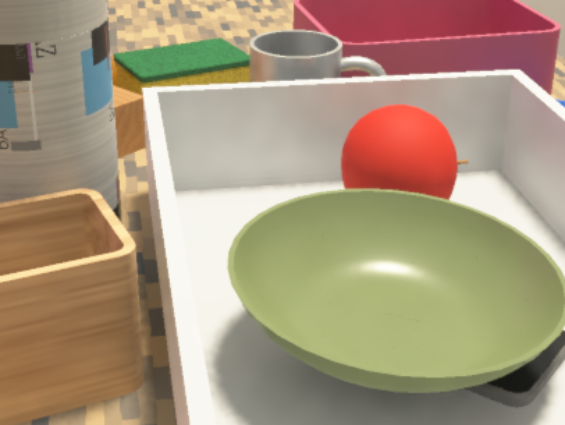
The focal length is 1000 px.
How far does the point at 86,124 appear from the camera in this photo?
1.660 feet

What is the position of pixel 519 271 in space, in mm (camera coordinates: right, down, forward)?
(124, 31, 522)

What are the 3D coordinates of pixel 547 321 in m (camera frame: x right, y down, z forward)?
(0.127, 0.052, 0.479)

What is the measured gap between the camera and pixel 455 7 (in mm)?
906

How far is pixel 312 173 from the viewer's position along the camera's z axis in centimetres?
69.0

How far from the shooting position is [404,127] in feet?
1.949

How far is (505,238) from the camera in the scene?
1.758 ft

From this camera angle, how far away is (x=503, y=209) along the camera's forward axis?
658 mm

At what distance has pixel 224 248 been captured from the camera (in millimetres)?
608

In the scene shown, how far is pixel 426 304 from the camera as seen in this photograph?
1.727ft

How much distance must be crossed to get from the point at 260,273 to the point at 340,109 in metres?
0.196

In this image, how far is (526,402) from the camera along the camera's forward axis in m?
0.471

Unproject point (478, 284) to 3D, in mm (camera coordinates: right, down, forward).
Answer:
(105, 39, 533)
